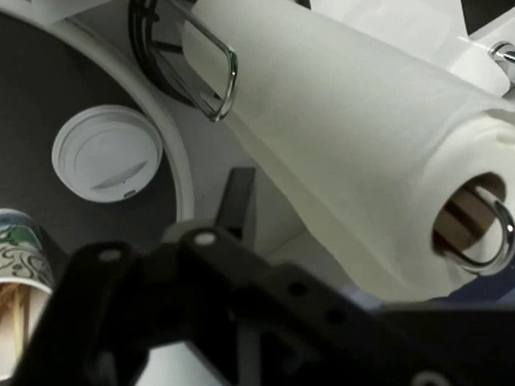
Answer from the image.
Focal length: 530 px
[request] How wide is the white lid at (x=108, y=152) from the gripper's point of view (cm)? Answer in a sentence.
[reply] The physical width of the white lid at (x=108, y=152) comes out to 9.0 cm.
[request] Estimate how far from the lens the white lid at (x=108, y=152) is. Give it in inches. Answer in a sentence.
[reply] Along the camera's viewing axis, the white lid at (x=108, y=152) is 17.9 in out.
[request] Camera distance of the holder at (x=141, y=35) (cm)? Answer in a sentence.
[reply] The holder at (x=141, y=35) appears at a camera distance of 44.7 cm.
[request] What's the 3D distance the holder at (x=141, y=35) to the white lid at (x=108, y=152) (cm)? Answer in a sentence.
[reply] Going straight from the holder at (x=141, y=35) to the white lid at (x=108, y=152) covers 10.5 cm.
